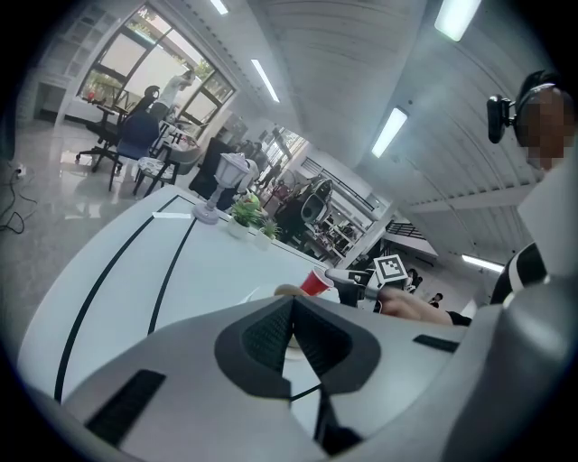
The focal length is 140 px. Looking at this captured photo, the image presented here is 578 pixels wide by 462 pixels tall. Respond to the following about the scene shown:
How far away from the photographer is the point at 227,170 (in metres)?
0.275

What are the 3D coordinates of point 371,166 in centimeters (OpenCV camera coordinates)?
(200.7, -160.9, 293.6)

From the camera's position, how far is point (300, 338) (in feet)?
0.292

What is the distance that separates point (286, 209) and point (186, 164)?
1557 mm

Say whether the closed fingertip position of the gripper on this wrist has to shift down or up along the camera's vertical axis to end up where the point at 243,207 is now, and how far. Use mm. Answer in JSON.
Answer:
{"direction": "up", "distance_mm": 117}

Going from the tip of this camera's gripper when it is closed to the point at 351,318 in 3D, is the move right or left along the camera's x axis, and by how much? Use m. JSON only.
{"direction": "right", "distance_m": 0.027}

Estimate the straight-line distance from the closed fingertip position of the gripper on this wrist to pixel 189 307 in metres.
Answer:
0.152

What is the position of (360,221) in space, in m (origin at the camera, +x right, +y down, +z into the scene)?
(1.910, -0.254, 3.504)

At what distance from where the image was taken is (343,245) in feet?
11.655

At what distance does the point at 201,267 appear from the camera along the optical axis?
0.681 feet

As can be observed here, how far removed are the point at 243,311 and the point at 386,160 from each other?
3.403 metres

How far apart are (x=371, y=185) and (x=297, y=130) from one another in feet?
9.408

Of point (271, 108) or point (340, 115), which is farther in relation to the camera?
point (271, 108)

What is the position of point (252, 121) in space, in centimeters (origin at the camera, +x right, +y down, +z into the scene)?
(-130.9, -371.8, 380.7)

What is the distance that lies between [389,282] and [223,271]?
1.114 feet

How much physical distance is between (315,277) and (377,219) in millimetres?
3703

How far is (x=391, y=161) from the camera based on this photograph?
2260 millimetres

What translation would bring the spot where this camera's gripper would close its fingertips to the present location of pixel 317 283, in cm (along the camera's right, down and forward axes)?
(5.6, 7.6, 20.6)

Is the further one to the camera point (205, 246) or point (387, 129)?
point (387, 129)

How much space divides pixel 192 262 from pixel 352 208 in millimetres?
3832

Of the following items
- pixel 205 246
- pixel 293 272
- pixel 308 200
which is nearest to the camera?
pixel 205 246

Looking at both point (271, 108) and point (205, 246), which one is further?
point (271, 108)

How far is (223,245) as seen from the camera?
11.77 inches

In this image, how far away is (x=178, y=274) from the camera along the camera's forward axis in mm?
164

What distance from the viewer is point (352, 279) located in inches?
11.47

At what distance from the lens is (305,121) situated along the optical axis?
3.133 meters

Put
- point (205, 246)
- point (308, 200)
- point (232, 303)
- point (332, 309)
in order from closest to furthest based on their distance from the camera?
point (332, 309), point (232, 303), point (205, 246), point (308, 200)
